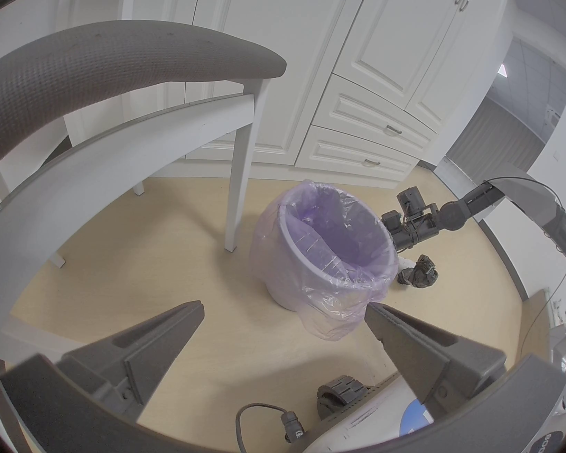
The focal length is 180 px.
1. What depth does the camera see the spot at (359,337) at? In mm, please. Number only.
422
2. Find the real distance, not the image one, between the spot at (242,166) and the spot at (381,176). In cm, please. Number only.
89.3
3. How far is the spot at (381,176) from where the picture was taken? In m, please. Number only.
0.892
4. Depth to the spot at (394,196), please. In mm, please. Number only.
994
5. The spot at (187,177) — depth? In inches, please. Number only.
23.0
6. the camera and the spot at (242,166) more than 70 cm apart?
no
